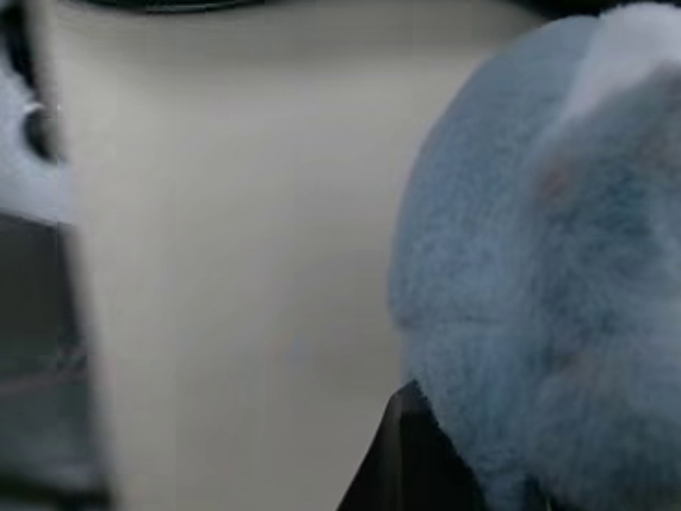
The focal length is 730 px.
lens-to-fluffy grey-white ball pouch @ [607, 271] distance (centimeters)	6
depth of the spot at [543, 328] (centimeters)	6
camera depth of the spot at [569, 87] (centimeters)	7
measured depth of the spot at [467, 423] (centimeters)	7
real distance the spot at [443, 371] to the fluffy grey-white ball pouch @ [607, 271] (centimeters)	2
